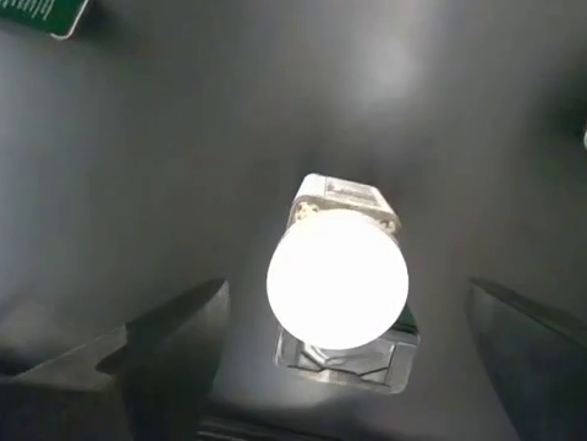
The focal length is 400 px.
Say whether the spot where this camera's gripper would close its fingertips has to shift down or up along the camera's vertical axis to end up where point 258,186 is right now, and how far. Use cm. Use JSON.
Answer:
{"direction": "up", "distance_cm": 3.9}

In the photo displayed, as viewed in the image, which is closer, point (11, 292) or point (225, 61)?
point (225, 61)

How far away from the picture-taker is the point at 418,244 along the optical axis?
230 mm

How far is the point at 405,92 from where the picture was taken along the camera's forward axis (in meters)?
0.209

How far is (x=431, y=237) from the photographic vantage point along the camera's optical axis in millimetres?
228

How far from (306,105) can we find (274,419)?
206 millimetres

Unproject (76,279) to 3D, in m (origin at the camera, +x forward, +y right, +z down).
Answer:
(0.255, -0.136, 0.037)

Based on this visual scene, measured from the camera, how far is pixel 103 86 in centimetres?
22.2

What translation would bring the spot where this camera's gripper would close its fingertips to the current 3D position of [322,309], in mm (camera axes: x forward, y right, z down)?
(13, -7, 7)

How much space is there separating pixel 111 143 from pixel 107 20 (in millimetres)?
65

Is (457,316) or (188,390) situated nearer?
(188,390)

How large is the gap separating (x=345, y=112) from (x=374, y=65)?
0.092 feet

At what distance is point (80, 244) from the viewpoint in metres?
0.248

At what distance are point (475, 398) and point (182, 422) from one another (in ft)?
0.781

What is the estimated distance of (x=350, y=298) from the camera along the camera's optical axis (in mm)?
121

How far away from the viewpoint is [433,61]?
0.669 ft

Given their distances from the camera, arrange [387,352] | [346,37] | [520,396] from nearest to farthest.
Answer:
[520,396] < [387,352] < [346,37]

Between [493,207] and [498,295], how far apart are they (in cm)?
14.9

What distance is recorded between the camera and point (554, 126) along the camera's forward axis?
20.6cm

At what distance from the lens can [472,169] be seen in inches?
8.51

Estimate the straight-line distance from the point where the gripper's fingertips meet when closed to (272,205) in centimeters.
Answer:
12.9

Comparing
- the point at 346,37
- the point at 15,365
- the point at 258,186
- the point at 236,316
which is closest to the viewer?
the point at 346,37

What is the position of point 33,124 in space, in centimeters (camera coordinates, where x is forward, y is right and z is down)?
(23.1, -14.8, -5.5)

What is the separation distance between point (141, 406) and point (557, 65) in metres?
0.238

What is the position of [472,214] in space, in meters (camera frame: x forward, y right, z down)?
(0.223, 0.103, -0.003)

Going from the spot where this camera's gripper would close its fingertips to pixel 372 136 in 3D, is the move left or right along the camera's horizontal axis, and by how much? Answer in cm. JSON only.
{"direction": "right", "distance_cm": 2.8}

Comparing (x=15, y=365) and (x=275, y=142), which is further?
(x=15, y=365)
